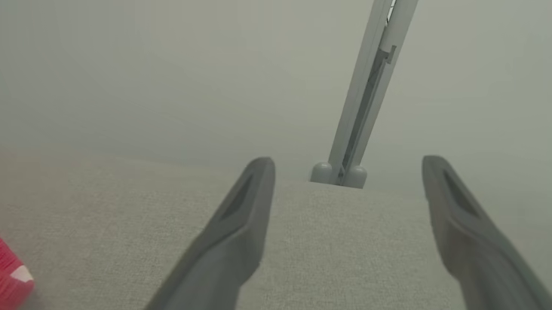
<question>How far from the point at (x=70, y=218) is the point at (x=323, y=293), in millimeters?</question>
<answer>224 millimeters</answer>
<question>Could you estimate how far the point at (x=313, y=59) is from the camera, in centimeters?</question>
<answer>64.6 centimeters</answer>
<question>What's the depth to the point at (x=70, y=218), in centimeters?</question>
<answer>35.3 centimeters</answer>
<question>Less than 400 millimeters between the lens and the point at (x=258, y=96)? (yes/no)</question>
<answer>No</answer>
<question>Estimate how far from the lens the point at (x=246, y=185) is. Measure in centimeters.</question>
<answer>9.9 centimeters</answer>
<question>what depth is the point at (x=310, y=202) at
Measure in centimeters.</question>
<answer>42.5 centimeters</answer>
